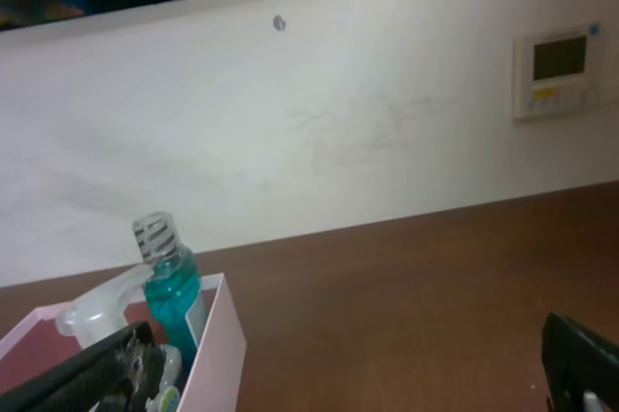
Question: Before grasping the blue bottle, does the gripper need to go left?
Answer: Yes.

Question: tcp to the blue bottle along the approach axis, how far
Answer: Approx. 169 millimetres.

